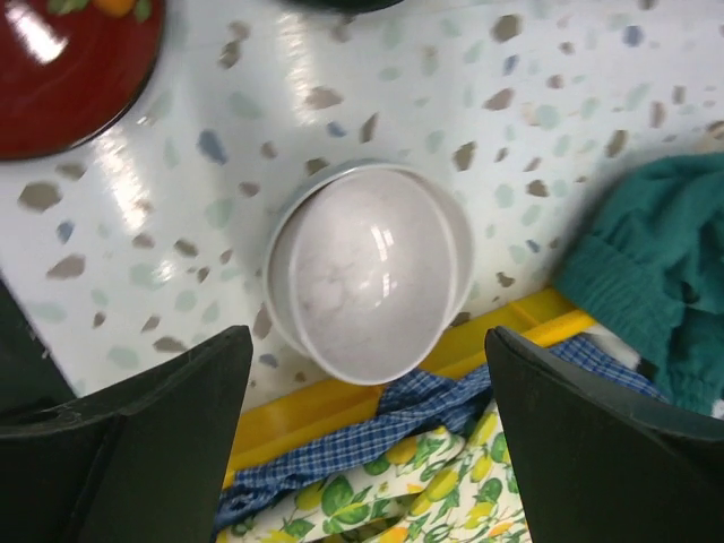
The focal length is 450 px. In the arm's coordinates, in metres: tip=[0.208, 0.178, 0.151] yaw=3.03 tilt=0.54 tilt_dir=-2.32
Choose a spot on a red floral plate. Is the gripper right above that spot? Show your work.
Red floral plate: pixel (76, 62)
Going straight down, the gripper lands at: (289, 211)
Error right in the image ≈ -0.092 m
Error up in the image ≈ 0.083 m
Image right, in the arm's axes = (cos(yaw), sin(yaw)) = (cos(3.03), sin(3.03)) = (-0.994, 0.111)
Image up, in the arm's axes = (-sin(yaw), cos(yaw)) = (-0.111, -0.994)
Move = error right × image right + error up × image up = -0.092 × (-0.994, 0.111) + 0.083 × (-0.111, -0.994) = (0.082, -0.093) m
New position = tip + move = (0.208, 0.178) + (0.082, -0.093) = (0.290, 0.085) m
Distance to move = √(0.082² + (-0.093)²) = 0.124 m
Lined up (within 0.02 m)? 0.124 ≥ 0.02, so no
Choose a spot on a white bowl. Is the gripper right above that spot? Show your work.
White bowl: pixel (373, 266)
Going straight down, the gripper lands at: (289, 211)
Error right in the image ≈ 0.046 m
Error up in the image ≈ -0.034 m
Image right, in the arm's axes = (cos(yaw), sin(yaw)) = (cos(3.03), sin(3.03)) = (-0.994, 0.111)
Image up, in the arm's axes = (-sin(yaw), cos(yaw)) = (-0.111, -0.994)
Move = error right × image right + error up × image up = 0.046 × (-0.994, 0.111) + (-0.034) × (-0.111, -0.994) = (-0.042, 0.039) m
New position = tip + move = (0.208, 0.178) + (-0.042, 0.039) = (0.166, 0.217) m
Distance to move = √((-0.042)² + 0.039²) = 0.057 m
Lined up (within 0.02 m)? 0.057 ≥ 0.02, so no
